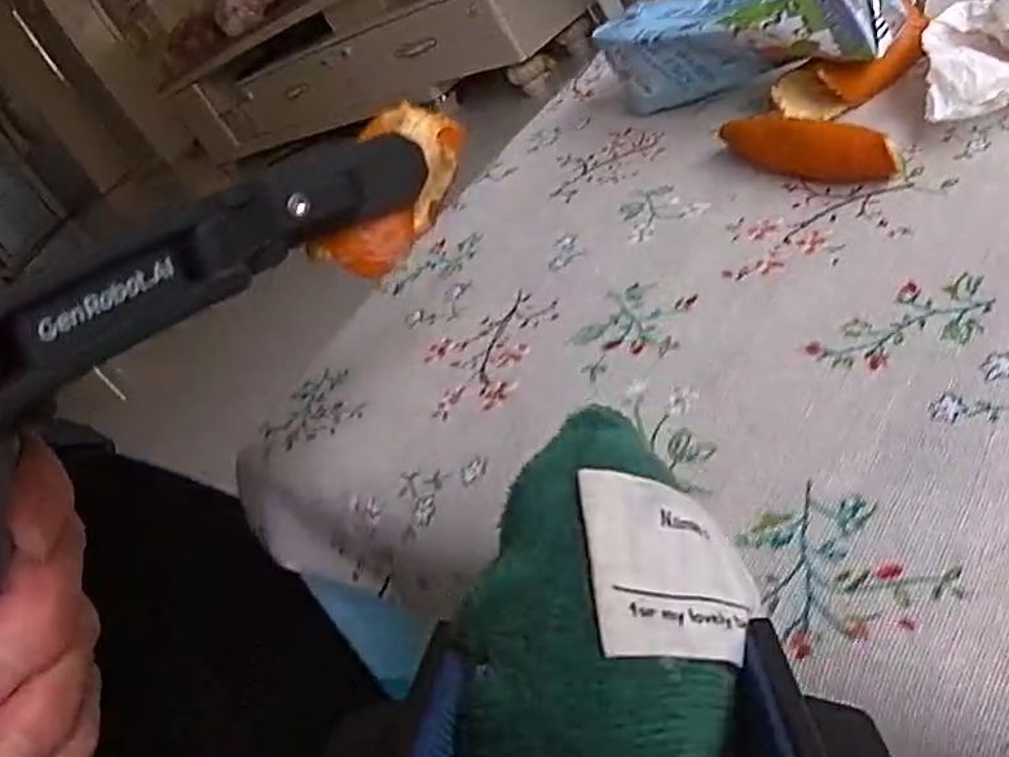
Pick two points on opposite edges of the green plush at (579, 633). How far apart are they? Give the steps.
Actual size ≈ 4.1 cm
Edge pixels: (459, 611), (741, 663)
Size in pixels = √((741 − 459)² + (663 − 611)²) = 287 px
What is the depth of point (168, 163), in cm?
333.1
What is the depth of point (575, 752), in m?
0.098
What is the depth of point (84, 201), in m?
3.882
